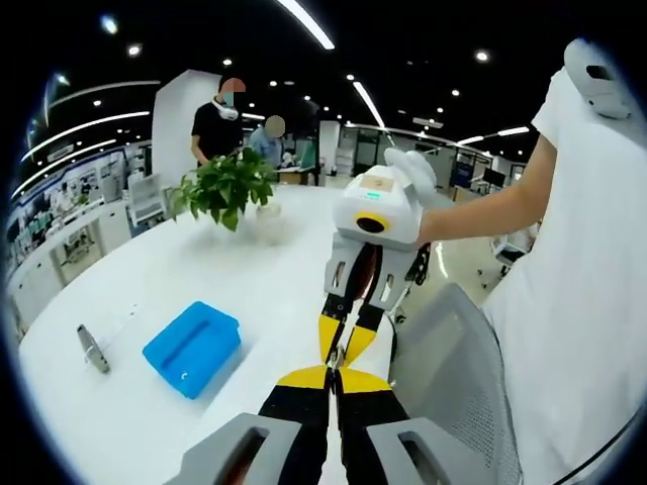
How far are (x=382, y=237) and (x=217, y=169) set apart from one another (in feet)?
2.051

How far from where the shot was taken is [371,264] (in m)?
0.215

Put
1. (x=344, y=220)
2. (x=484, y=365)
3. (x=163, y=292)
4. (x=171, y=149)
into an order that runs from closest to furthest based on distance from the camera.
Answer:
(x=344, y=220)
(x=484, y=365)
(x=163, y=292)
(x=171, y=149)

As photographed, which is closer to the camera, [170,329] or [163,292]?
[170,329]

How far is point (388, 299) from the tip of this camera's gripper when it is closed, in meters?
0.084

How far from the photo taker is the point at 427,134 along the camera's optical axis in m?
4.738

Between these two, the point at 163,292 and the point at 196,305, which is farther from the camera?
the point at 163,292

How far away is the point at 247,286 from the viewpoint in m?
0.494

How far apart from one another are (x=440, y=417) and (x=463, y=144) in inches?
257.81

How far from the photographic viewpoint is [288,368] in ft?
1.045

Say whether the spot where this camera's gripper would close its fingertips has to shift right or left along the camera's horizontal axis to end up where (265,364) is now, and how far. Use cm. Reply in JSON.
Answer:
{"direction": "left", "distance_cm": 12.2}

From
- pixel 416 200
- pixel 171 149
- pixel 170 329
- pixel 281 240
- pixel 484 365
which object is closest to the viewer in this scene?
pixel 416 200

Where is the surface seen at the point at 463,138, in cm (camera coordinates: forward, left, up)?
(439.6, -354.4, 344.7)

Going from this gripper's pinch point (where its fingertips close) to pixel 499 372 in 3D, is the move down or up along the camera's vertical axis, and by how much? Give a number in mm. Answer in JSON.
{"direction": "down", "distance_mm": 72}

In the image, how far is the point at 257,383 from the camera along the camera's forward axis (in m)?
0.284

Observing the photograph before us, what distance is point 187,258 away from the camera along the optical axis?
0.576m

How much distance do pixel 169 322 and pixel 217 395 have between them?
219 mm

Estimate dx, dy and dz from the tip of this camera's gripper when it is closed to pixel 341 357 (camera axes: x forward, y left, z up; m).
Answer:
(0.066, -0.002, -0.027)

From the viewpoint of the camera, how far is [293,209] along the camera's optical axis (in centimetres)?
105.6

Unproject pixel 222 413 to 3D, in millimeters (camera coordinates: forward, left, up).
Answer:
(223, 166, -222)

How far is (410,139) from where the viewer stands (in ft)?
16.107

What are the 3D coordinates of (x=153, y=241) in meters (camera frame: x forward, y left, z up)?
(0.655, 0.772, 0.090)

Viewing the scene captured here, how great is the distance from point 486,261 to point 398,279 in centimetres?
307.6

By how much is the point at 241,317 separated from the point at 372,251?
326 mm

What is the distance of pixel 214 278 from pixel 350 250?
1.501 ft

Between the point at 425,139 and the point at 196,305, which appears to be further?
the point at 425,139

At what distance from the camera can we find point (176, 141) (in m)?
1.991
